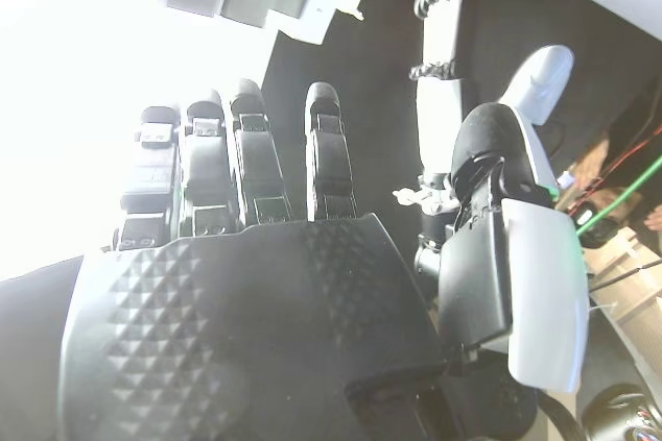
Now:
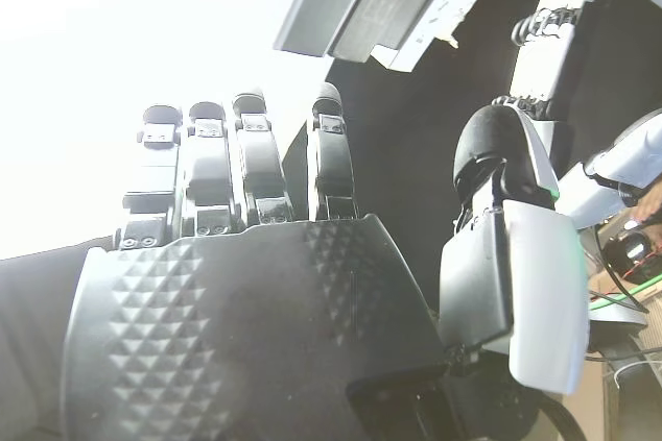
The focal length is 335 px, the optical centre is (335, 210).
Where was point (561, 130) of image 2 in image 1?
[467, 87]
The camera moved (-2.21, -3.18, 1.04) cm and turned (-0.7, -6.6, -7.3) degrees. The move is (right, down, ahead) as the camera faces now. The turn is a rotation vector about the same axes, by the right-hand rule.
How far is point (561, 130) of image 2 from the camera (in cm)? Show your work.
Same point in image 1: (467, 87)
Lens distortion: too large to triangulate
Estimated depth ≈ 28.6 cm
